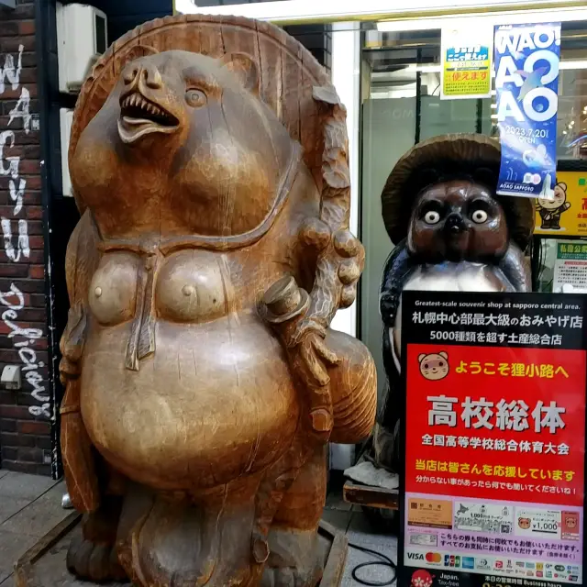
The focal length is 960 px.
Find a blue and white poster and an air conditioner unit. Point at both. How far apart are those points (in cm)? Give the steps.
Blue and white poster: at (527, 107), depth: about 400.9 cm
Air conditioner unit: at (65, 148), depth: about 504.0 cm
Difference in the image plane: about 217.2 cm
Depth difference = 504.0 - 400.9 = 103.1 cm
Distance = sqrt(difference in the image plane^2 + depth difference^2) = sqrt(217.2^2 + 103.1^2) = 240.4 cm
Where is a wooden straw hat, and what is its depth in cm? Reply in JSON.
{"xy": [217, 42], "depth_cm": 301.0}
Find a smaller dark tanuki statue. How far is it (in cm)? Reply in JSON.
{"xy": [444, 244], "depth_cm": 430.8}
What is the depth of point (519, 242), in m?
4.38
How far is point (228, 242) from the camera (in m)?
2.84
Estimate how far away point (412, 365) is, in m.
2.83
